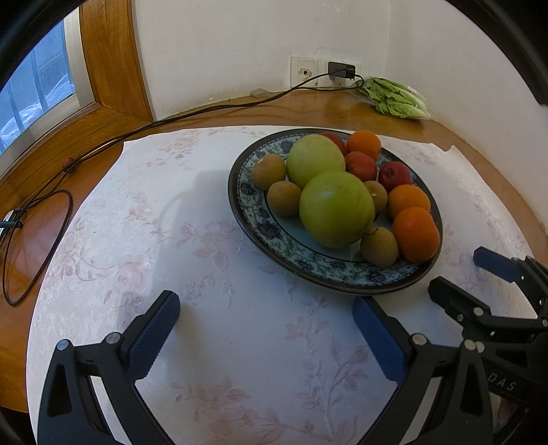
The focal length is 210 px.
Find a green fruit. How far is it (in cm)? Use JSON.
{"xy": [335, 204], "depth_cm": 10.2}
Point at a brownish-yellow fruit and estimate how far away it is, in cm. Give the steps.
Position in the image: (269, 170)
Endpoints: (252, 181), (283, 161)
Size in the image = sqrt((283 - 252)^2 + (181 - 161)^2) = 37 px
True size: about 2.6 cm
Depth = focal length * true size / size in the image = 210 * 2.6 / 37 = 14.8 cm
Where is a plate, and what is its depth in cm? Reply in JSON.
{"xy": [282, 238], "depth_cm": 13.0}
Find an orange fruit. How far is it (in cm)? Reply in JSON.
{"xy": [415, 232], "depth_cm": 9.7}
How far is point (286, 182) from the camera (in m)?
0.138
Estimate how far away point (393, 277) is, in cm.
10.5
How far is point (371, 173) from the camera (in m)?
0.146
